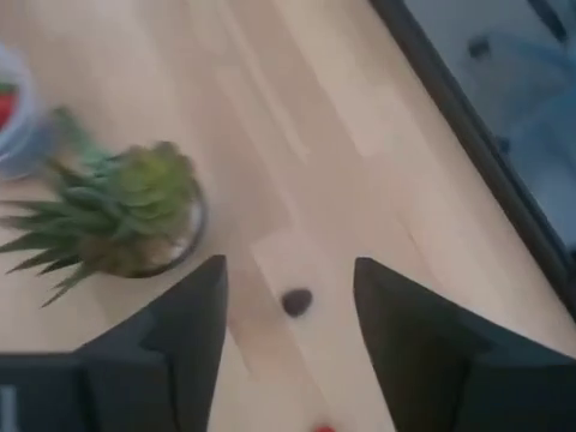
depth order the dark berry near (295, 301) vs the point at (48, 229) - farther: The dark berry near (295, 301)
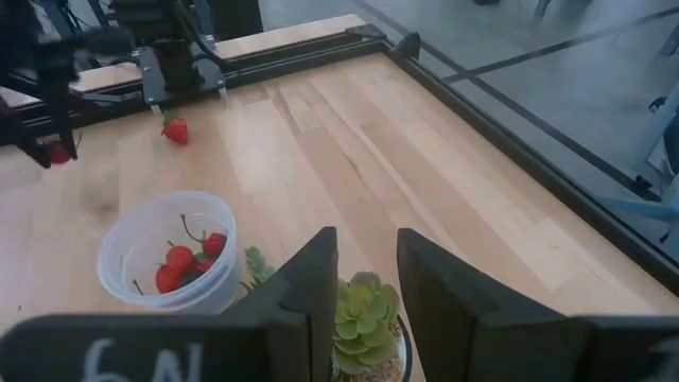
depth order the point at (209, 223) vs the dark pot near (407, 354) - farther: The point at (209, 223)
